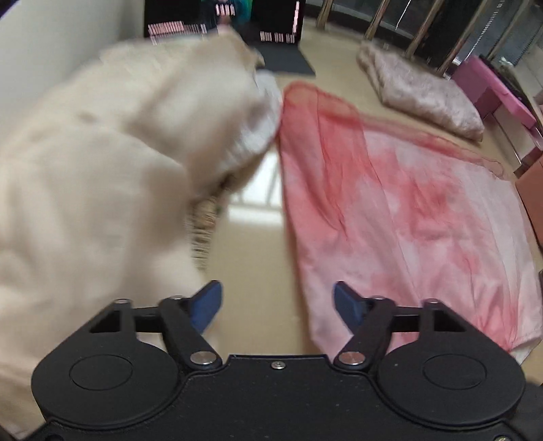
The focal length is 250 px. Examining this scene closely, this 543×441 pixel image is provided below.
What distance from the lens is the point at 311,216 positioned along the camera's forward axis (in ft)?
0.714

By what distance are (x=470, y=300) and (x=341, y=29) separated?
65.5 cm

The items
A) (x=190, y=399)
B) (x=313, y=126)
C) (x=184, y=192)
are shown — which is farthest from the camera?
(x=313, y=126)

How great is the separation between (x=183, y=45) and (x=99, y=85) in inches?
2.99

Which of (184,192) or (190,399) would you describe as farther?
(184,192)

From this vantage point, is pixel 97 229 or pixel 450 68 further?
pixel 450 68

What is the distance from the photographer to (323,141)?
9.84 inches

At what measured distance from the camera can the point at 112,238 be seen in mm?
106

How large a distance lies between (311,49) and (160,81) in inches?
15.45

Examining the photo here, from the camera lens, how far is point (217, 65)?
17.1cm

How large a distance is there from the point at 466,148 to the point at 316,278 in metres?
0.422

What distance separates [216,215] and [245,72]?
0.134 m

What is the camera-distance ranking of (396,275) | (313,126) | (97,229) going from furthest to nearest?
(313,126), (396,275), (97,229)

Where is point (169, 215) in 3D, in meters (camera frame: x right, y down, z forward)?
(-0.069, -0.005, 0.152)

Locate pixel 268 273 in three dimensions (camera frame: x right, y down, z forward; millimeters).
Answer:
(-7, 41, 199)

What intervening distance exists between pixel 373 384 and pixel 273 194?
197mm

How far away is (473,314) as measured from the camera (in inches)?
8.29

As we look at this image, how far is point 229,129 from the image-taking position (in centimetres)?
18.5

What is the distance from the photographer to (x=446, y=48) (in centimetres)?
48.1

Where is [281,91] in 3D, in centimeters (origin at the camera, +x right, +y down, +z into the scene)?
(0.5, -17.9, 31.4)

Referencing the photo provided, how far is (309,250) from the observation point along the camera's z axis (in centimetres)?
20.3

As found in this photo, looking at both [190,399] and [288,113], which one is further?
[288,113]

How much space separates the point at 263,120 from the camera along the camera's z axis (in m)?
0.246
